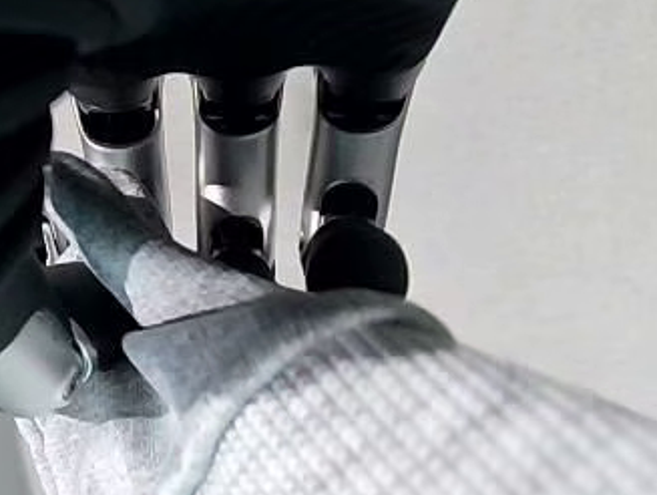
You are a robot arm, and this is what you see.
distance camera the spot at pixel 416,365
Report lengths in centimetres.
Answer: approximately 7.7 cm
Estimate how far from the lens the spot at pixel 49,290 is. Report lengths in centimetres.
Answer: approximately 8.8 cm
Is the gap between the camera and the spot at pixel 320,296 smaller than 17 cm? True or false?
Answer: true
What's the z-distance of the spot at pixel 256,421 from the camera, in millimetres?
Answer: approximately 81 mm
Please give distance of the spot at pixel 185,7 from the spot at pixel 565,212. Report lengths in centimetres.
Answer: approximately 42.5 cm
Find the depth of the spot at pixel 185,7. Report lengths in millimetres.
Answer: approximately 78 mm
